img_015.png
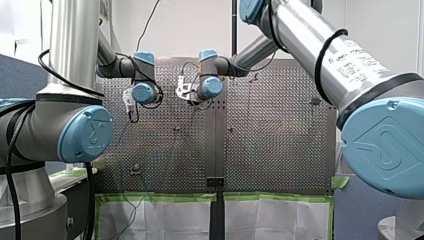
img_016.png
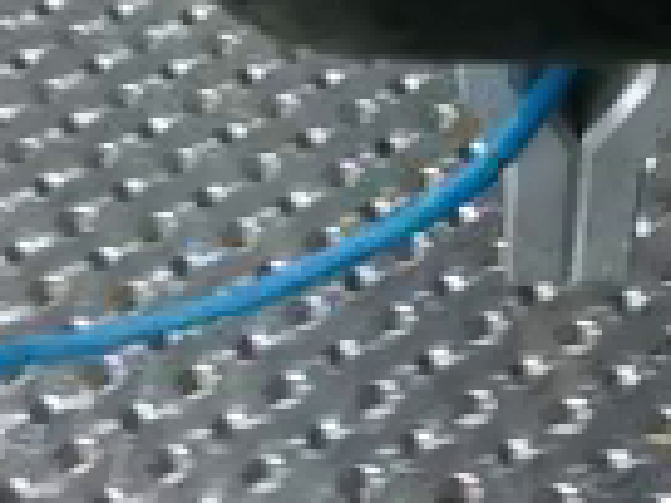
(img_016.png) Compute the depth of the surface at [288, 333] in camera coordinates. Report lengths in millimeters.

Around 336 millimetres

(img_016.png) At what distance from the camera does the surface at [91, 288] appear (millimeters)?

Around 351 millimetres

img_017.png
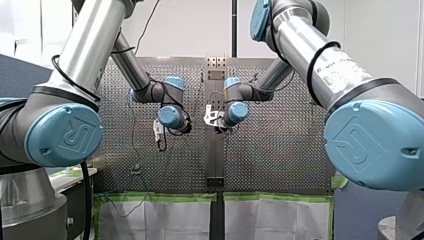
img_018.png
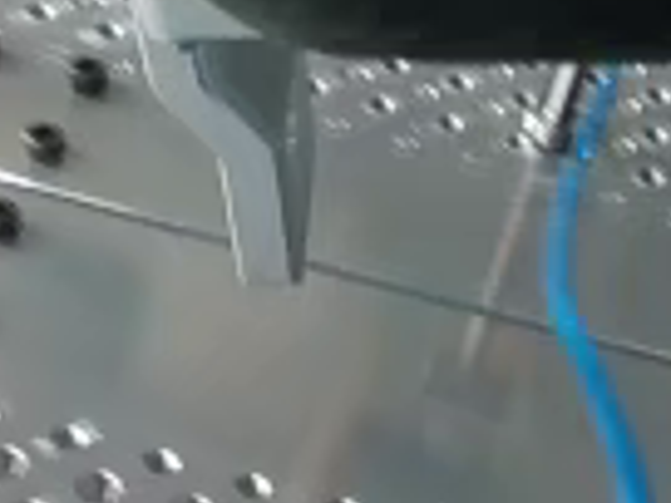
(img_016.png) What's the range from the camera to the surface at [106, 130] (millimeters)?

Around 379 millimetres

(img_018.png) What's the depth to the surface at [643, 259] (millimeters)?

Around 398 millimetres

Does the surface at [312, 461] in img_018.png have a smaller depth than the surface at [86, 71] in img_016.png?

Yes

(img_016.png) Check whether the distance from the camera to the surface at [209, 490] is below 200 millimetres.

No

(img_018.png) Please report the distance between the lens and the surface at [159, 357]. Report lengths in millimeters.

Around 348 millimetres

